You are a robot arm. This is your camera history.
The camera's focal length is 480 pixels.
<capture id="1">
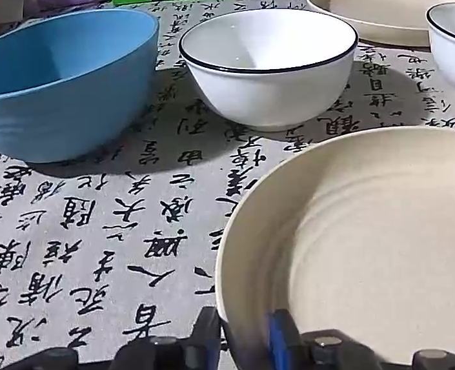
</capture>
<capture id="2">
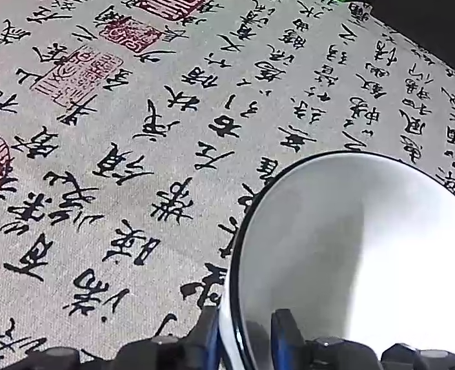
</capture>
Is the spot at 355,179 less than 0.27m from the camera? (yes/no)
yes

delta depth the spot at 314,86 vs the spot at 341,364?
The spot at 314,86 is 0.213m farther back.

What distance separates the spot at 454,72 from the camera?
The depth is 0.387m.

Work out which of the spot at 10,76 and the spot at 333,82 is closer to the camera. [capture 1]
The spot at 333,82 sits closer.

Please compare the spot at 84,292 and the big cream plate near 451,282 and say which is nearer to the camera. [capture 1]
The big cream plate near 451,282 sits closer.

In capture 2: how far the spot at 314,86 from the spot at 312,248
The distance is about 0.157m.

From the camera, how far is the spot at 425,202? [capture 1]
That's 0.225m.

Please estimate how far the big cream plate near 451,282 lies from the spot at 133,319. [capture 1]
About 0.140m, straight-line.

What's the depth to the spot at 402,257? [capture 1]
Around 0.202m.

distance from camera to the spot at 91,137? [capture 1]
I'd estimate 0.283m.

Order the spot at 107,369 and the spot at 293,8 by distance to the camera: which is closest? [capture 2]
Should be the spot at 107,369.

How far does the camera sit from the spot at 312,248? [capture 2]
That's 0.178m.

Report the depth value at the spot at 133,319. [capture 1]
0.205m, roughly.

